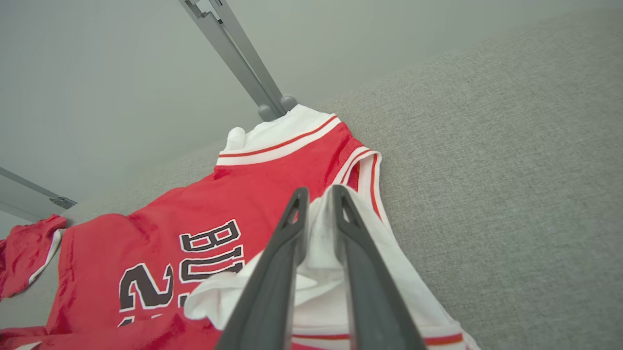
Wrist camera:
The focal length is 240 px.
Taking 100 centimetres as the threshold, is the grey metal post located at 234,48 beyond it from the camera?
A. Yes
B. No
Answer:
B. No
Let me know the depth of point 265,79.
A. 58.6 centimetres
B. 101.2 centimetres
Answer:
A. 58.6 centimetres
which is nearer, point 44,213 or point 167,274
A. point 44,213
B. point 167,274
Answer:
B. point 167,274
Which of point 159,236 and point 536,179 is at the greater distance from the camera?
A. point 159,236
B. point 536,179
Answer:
A. point 159,236
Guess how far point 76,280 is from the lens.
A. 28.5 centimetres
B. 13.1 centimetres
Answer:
A. 28.5 centimetres
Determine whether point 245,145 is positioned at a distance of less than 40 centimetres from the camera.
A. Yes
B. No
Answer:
A. Yes
